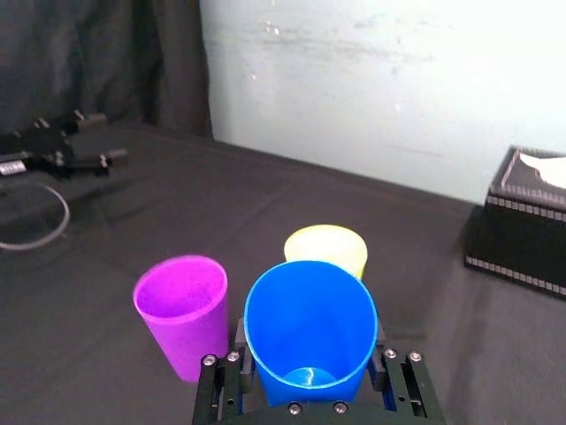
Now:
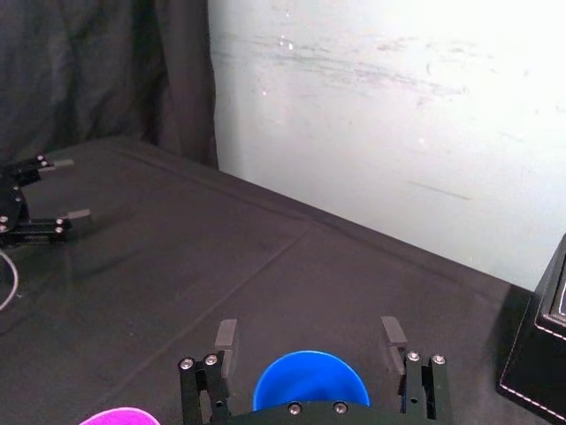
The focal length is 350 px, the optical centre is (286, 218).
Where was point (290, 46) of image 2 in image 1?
[276, 31]
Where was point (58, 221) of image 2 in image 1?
[103, 157]
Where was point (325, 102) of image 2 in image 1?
[310, 79]
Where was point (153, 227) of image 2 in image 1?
[169, 183]
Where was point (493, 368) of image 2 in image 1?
[462, 254]
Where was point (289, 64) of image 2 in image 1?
[276, 47]
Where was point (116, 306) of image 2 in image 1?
[149, 236]
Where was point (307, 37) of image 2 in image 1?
[291, 21]
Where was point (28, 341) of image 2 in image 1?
[80, 262]
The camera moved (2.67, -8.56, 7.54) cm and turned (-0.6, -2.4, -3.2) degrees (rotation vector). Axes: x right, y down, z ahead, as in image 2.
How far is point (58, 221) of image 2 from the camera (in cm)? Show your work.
In image 1: (103, 157)
Lens distortion: small
Without the rotation = (103, 157) rotated by (0.6, 2.4, 3.2) degrees = (125, 145)
Parallax in y = 145 − 221 = -76 px
Pixels from centre = 145 − 218 = -73 px
Depth = (focal length × move down − pixels from centre × move ahead) ÷ parallax = (350 × (-8.56) − (-73) × 7.54) ÷ (-76) = (-2996 − (-550.42)) ÷ (-76) = -2445.58 ÷ (-76) = 32.2 cm
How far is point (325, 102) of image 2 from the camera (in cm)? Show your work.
In image 1: (310, 79)
Lens distortion: small
Without the rotation = (310, 79) rotated by (0.6, 2.4, 3.2) degrees = (333, 76)
Parallax in y = 76 − 102 = -26 px
Pixels from centre = 76 − 218 = -142 px
Depth = (focal length × move down − pixels from centre × move ahead) ÷ parallax = (350 × (-8.56) − (-142) × 7.54) ÷ (-26) = (-2996 − (-1070.68)) ÷ (-26) = -1925.32 ÷ (-26) = 74.1 cm
